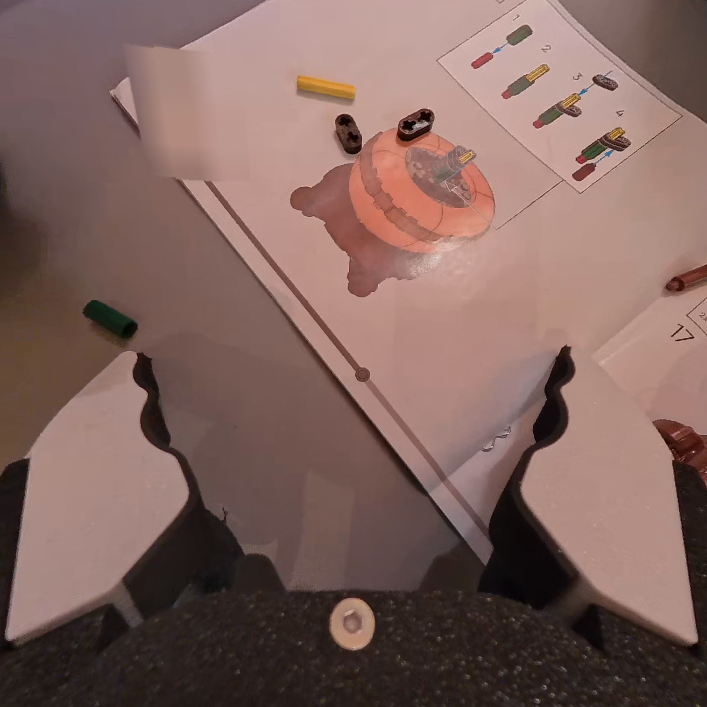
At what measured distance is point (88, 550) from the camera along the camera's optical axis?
0.198 ft

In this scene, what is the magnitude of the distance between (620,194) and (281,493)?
0.552 ft

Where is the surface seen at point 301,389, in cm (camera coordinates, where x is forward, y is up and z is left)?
(13.1, -1.3, 1.8)

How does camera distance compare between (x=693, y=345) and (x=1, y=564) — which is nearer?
(x=1, y=564)

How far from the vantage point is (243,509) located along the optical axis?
4.82 inches

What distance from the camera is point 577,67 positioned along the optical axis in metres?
0.161

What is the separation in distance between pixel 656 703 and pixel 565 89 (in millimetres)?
196

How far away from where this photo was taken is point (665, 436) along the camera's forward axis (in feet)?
0.380

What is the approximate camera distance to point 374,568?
0.390 ft

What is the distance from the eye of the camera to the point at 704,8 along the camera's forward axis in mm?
168

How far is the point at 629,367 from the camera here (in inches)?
5.22

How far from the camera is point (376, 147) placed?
152 millimetres

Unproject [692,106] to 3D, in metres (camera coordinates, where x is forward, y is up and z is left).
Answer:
(0.157, 0.101, -0.139)

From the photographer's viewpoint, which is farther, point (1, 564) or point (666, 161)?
point (666, 161)

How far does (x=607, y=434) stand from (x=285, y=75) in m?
0.174

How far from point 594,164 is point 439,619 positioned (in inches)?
6.71

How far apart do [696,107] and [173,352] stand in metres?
0.229

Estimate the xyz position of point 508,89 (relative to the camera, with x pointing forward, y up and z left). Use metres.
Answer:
(0.158, 0.108, -0.064)

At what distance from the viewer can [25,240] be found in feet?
0.467

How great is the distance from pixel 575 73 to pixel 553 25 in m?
0.025
